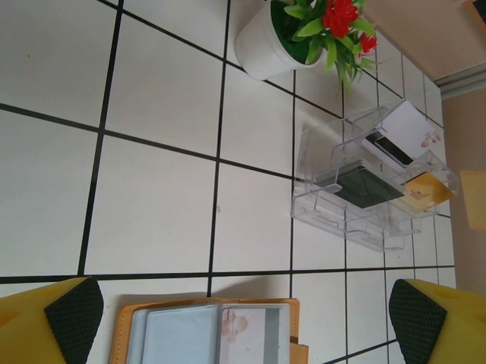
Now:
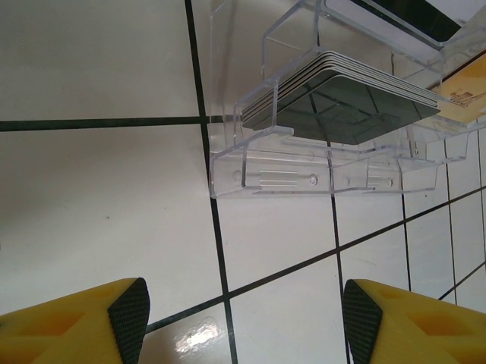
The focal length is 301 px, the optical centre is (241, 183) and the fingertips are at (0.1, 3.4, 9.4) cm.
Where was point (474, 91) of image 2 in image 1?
[422, 191]
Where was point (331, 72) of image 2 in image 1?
[361, 166]
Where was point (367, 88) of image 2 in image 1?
[374, 176]
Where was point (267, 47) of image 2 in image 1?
[334, 152]
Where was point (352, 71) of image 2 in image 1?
[370, 168]
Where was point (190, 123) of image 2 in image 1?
[287, 179]
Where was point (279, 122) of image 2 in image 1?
[337, 182]
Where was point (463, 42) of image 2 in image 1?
[415, 167]
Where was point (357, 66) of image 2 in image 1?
[371, 166]
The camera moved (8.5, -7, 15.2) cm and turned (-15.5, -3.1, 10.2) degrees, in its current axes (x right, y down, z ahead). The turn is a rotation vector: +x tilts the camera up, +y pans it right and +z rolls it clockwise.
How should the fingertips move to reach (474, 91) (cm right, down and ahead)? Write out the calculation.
In image 1: (422, 191)
Lens distortion: small
With the camera's turn undone = (422, 191) rotated by (15.5, 3.1, -10.2) degrees = (445, 70)
Shift in x = 445 - 474 = -29 px
Pixels from centre = 445 - 241 = 204 px
Depth = (focal length * move right - pixels from centre * move ahead) / shift = (301 * 8.5 - 204 * 15.2) / (-29) = (2558.5 - 3100.8) / (-29) = -542.3 / (-29) = 18.7 cm
Right of the camera ≈ 14.7 cm
Down from the camera ≈ -5.8 cm
Offset = (right, down, depth) - fingertips = (14.7, -5.8, 18.7) - (0.1, 3.4, 9.4) = (14.6, -9.2, 9.3) cm
Would closing now pinch that exact spot? no
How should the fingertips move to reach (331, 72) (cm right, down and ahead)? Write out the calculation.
In image 1: (361, 166)
Lens distortion: small
With the camera's turn undone = (361, 166) rotated by (15.5, 3.1, -10.2) degrees = (376, 55)
Shift in x = 376 - 331 = 45 px
Pixels from centre = 376 - 241 = 135 px
Depth = (focal length * move right - pixels from centre * move ahead) / shift = (301 * 8.5 - 135 * 15.2) / 45 = (2558.5 - 2052) / 45 = 506.5 / 45 = 11.3 cm
Right of the camera = (x - centre x) * depth / focal length = (331 - 241) * 11.3 / 301 = 3.4 cm
Down from the camera = (y - centre y) * depth / focal length = (72 - 183) * 11.3 / 301 = -4.2 cm
Offset = (right, down, depth) - fingertips = (3.4, -4.2, 11.3) - (0.1, 3.4, 9.4) = (3.3, -7.6, 1.9) cm
Would closing now pinch that exact spot? no
